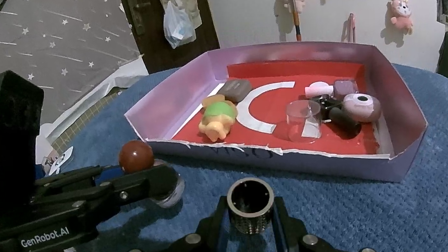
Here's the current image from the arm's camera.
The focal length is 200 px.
### For the toy turtle at (220, 114) and the red ball, whose distance to the camera is larger?
A) the toy turtle
B) the red ball
A

### Width across the toy turtle at (220, 114), please.
A) 3.8 cm
B) 1.9 cm
A

### what's the real distance the red ball at (136, 154) to the toy turtle at (220, 114)
A) 12.3 cm
B) 19.5 cm
A

